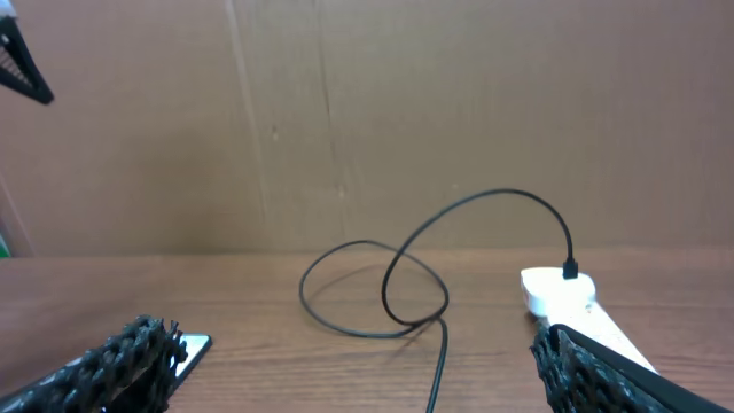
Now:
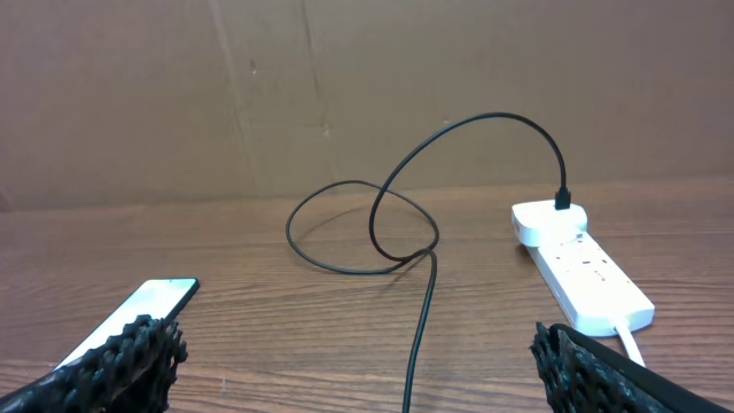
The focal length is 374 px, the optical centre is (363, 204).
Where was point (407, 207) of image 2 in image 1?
[418, 268]
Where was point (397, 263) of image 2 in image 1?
[407, 327]
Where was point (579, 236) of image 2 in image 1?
[588, 306]
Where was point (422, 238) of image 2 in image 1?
[432, 301]
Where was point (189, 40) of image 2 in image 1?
[218, 107]
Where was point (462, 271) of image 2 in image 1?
[472, 338]
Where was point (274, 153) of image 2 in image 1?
[290, 211]
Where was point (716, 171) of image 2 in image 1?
[724, 241]
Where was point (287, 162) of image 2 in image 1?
[302, 220]
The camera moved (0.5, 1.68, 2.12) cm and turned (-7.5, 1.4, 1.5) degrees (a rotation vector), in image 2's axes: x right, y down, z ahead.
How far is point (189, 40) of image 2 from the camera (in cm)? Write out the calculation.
Same point in image 1: (218, 107)
Lens distortion: small
With the camera's turn undone = (218, 107) rotated by (7.5, -1.4, -1.5) degrees = (197, 56)
Parallax in y = 56 - 40 = 16 px
Pixels from centre = 56 - 204 = -148 px
Depth = (focal length * move down - pixels from centre * move ahead) / parallax = (374 * 1.68 - (-148) * 2.12) / 16 = (628.32 - (-313.76)) / 16 = 942.08 / 16 = 58.9 cm
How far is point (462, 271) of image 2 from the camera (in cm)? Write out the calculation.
Same point in image 1: (472, 338)
Lens distortion: small
With the camera's turn undone = (472, 338) rotated by (7.5, -1.4, -1.5) degrees = (461, 282)
Parallax in y = 282 - 271 = 11 px
Pixels from centre = 282 - 204 = 78 px
Depth = (focal length * move down - pixels from centre * move ahead) / parallax = (374 * 1.68 - 78 * 2.12) / 11 = (628.32 - 165.36) / 11 = 462.96 / 11 = 42.1 cm
